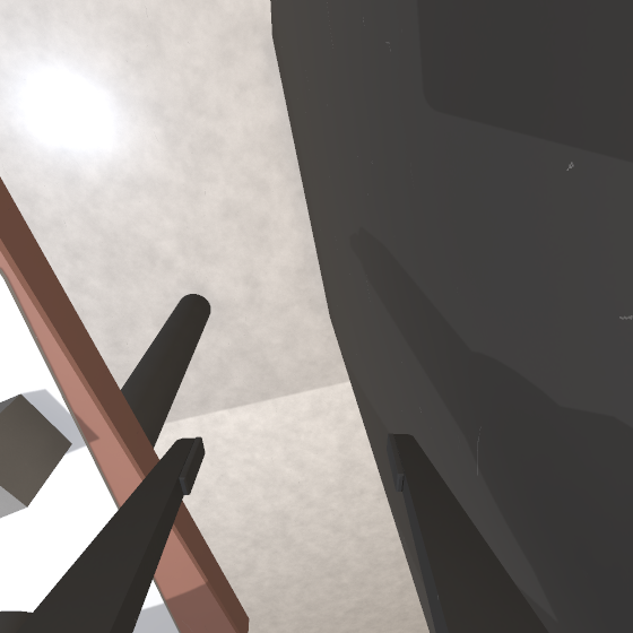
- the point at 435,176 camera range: 0.101 metres
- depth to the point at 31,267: 0.193 metres
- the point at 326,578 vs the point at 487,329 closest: The point at 487,329
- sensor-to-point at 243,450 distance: 1.231 metres
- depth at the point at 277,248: 0.938 metres
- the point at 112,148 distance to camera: 0.802 metres
